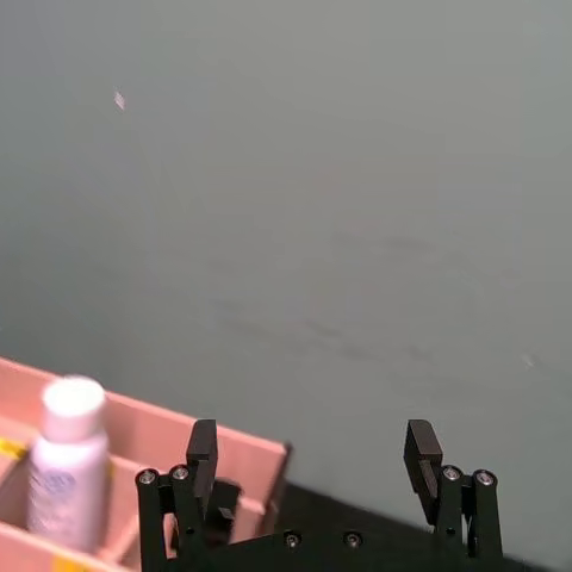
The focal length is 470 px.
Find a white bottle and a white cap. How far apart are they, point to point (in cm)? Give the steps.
White bottle: pixel (69, 455), depth ≈ 27.3 cm
White cap: pixel (74, 398), depth ≈ 27.8 cm
Difference in the image plane ≈ 3.3 cm
Depth difference = 27.8 - 27.3 = 0.5 cm
Distance = sqrt(difference in the image plane^2 + depth difference^2) = sqrt(3.3^2 + 0.5^2) = 3.3 cm
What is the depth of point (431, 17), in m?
0.391
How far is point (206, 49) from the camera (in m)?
0.437
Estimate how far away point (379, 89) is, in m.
0.414
